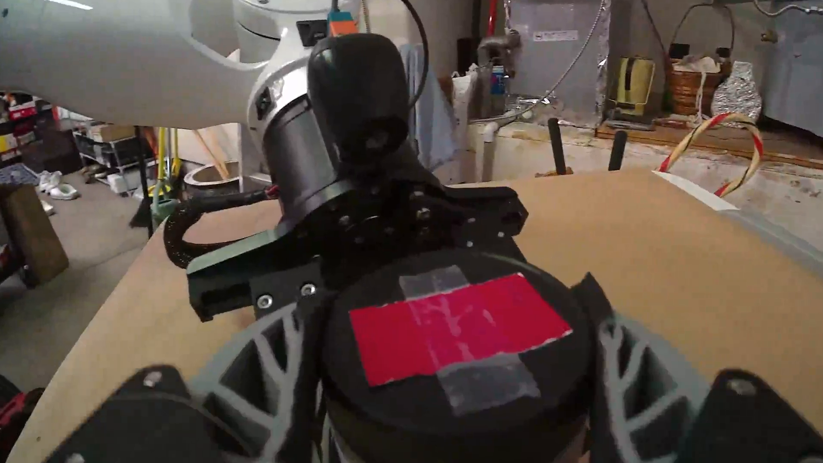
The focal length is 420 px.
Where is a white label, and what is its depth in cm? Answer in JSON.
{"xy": [540, 35], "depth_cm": 139.2}
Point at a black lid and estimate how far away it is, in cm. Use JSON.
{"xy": [402, 426], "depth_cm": 7.7}
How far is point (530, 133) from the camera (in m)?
1.347
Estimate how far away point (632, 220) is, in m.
0.327
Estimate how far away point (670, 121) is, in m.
1.275
